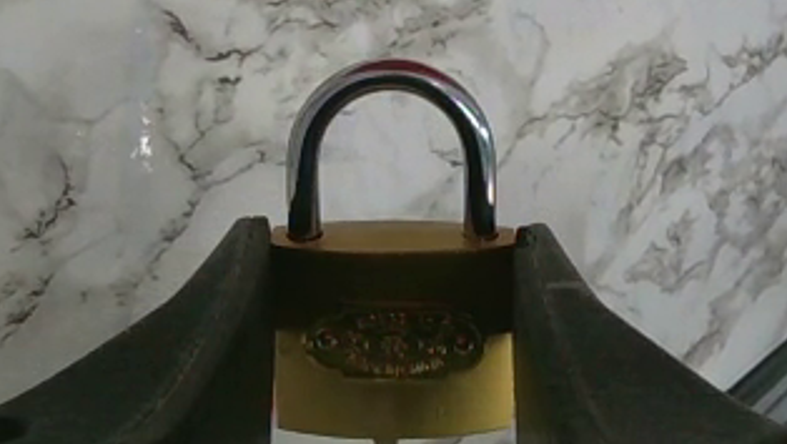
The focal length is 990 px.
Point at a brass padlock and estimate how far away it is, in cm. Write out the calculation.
Pixel: (394, 309)
Edges: (392, 61), (392, 437)
Apparent span = 437 − 61 = 376 px
Actual span ≈ 5.6 cm
Depth = focal length × actual span ÷ apparent span = 990 × 5.6 ÷ 376 = 14.7 cm
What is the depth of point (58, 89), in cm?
20.8
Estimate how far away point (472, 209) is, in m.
0.145
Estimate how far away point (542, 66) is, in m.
0.357
